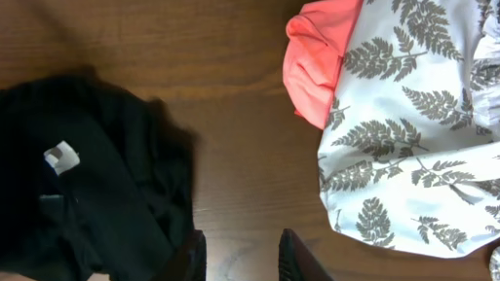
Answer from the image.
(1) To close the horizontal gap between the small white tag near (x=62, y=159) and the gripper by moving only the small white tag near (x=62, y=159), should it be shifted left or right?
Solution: right
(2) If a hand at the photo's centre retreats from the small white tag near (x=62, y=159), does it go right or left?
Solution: right
